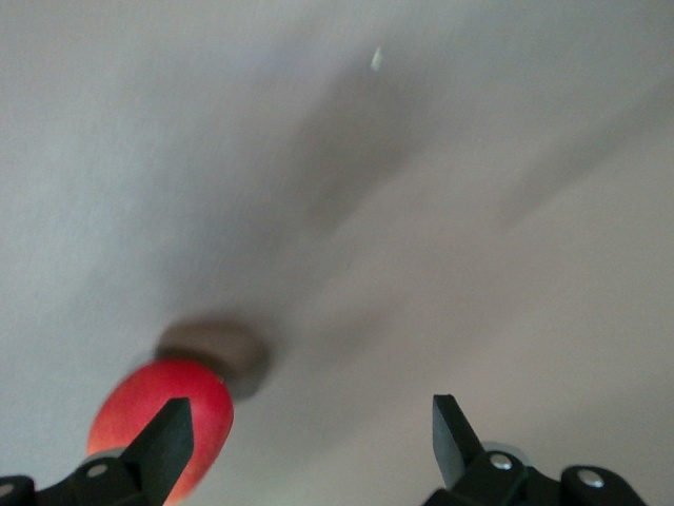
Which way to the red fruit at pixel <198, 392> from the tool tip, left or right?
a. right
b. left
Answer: b
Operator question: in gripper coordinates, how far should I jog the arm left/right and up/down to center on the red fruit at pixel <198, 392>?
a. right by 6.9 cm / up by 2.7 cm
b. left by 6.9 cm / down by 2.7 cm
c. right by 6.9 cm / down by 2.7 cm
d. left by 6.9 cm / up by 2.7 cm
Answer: b
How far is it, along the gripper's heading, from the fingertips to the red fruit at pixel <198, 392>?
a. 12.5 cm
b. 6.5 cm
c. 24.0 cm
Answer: b
